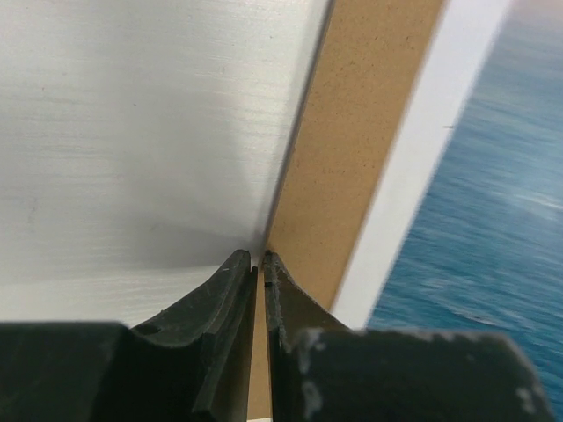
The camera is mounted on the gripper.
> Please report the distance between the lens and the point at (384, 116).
12.9 cm
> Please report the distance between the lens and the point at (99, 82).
10.4 cm
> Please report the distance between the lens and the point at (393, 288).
17.7 cm
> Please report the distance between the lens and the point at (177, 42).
10.4 cm
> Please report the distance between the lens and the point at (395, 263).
16.8 cm
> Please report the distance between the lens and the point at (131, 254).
13.7 cm
